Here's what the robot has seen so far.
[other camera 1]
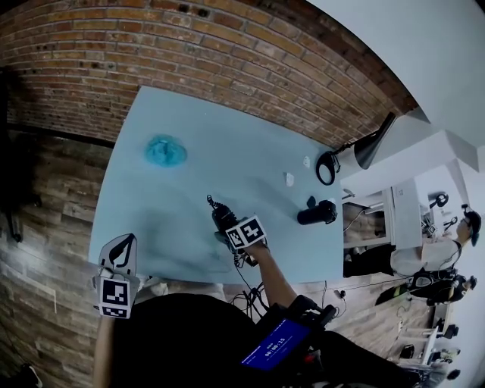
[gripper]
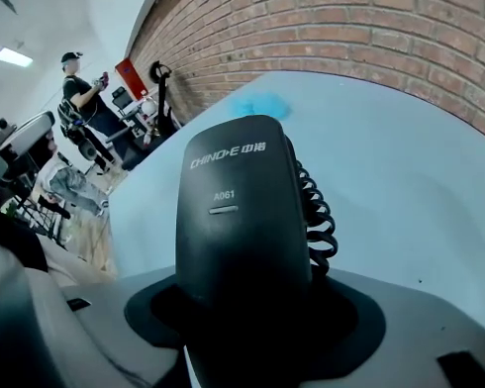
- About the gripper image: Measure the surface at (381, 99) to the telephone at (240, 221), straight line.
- approximately 47.4 cm
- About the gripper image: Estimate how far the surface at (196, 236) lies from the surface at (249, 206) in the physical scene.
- approximately 3.8 cm
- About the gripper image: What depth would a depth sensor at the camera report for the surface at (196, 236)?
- approximately 9.0 cm
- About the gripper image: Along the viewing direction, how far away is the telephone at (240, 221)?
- approximately 8.4 cm
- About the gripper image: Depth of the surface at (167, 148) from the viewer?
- approximately 40.5 cm
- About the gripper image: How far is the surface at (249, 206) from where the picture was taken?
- approximately 8.4 cm
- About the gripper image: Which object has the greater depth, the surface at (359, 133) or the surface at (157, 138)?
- the surface at (157, 138)
